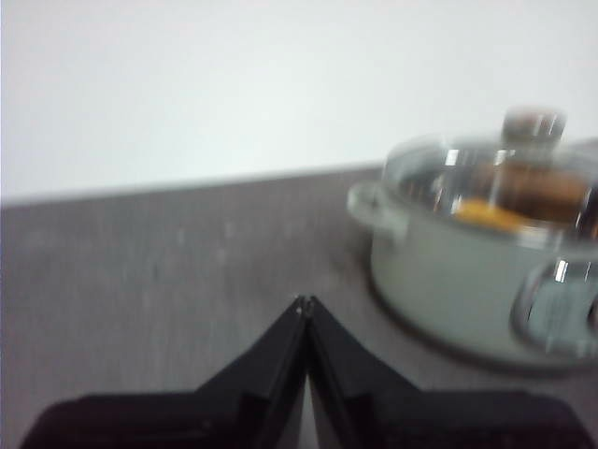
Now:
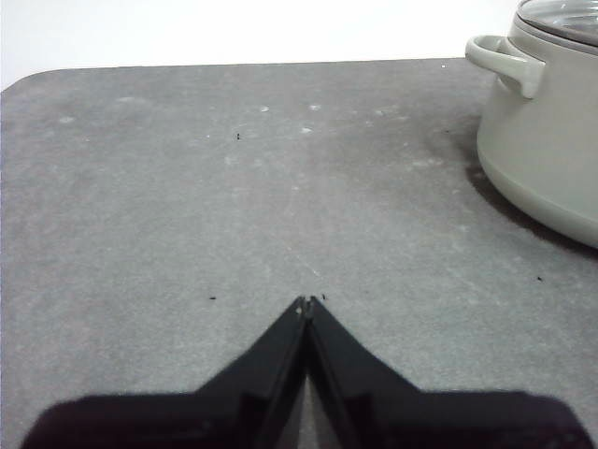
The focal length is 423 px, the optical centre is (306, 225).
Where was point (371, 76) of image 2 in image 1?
[279, 193]
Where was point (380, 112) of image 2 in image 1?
[289, 230]
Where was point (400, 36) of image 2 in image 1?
[301, 156]
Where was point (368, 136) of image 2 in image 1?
[280, 256]
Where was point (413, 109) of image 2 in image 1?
[318, 225]
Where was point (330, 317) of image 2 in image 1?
on the gripper
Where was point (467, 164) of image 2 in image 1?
[366, 275]
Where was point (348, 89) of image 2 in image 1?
[259, 208]
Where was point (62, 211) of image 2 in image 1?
out of view
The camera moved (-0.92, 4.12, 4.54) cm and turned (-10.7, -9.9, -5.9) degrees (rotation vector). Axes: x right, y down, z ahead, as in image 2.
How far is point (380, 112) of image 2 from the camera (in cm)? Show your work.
In image 1: (289, 230)
Lens distortion: small
Corrected for the turn = (289, 230) rotated by (10.7, 9.9, 5.9) degrees = (367, 152)
Disparity in y = 152 - 112 = 40 px
Pixels from centre = 152 - 225 = -73 px
Depth = (focal length · move down - pixels from centre · move ahead) / disparity = (423 · 4.12 - (-73) · 4.54) / 40 = (1742.76 - (-331.42)) / 40 = 2074.18 / 40 = 51.9 cm
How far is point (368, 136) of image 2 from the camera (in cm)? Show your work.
In image 1: (280, 256)
Lens distortion: small
Corrected for the turn = (280, 256) rotated by (10.7, 9.9, 5.9) degrees = (354, 178)
Disparity in y = 178 - 136 = 42 px
Pixels from centre = 178 - 225 = -47 px
Depth = (focal length · move down - pixels from centre · move ahead) / disparity = (423 · 4.12 - (-47) · 4.54) / 42 = (1742.76 - (-213.38)) / 42 = 1956.14 / 42 = 46.6 cm
